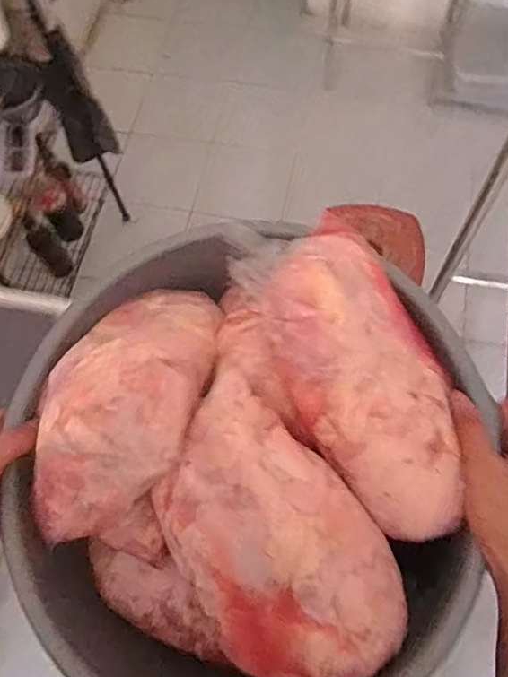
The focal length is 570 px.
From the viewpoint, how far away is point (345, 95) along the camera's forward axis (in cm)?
199.8

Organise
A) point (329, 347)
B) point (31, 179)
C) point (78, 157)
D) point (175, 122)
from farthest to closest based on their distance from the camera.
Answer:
point (175, 122) > point (78, 157) > point (31, 179) > point (329, 347)

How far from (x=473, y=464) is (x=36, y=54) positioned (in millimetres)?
1300

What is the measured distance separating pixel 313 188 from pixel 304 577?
5.475 ft

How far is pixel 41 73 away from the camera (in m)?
1.307

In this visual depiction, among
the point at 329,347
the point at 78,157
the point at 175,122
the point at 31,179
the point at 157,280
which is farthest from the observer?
the point at 175,122

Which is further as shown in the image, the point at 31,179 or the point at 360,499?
the point at 31,179

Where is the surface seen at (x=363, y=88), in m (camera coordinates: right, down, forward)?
(0.383, -0.880, 2.003)

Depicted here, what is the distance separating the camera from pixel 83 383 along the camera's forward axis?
0.398 meters

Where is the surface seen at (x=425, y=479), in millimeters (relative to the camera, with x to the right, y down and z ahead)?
(115, 94, 383)

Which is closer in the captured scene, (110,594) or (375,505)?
(375,505)

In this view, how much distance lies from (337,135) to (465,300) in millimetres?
721

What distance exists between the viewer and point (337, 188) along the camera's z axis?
1890 mm

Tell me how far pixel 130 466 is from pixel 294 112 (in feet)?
5.927

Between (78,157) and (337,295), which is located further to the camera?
(78,157)

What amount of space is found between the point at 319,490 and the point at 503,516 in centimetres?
12.2

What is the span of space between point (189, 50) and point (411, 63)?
0.829 meters

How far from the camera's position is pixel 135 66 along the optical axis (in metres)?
2.182

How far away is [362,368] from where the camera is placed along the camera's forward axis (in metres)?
0.370

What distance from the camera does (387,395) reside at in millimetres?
376

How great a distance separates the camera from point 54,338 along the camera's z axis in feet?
1.513

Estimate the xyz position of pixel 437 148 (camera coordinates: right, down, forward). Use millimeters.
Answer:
(620, -643, 1923)

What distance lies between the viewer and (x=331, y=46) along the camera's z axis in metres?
2.008
